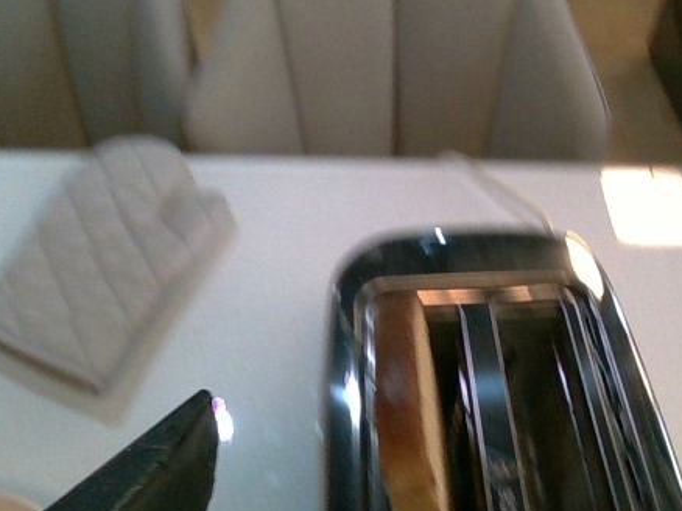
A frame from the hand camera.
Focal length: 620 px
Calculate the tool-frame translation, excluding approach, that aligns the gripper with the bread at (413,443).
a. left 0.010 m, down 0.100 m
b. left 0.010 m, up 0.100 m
a. left 0.010 m, down 0.100 m
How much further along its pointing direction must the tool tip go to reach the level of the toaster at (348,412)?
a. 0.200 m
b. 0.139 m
b. 0.139 m
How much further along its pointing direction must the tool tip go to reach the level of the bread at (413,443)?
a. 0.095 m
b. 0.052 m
a. 0.095 m
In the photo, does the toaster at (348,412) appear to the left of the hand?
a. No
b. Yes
b. Yes
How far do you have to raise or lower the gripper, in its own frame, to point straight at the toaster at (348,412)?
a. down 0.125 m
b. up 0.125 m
a. down 0.125 m
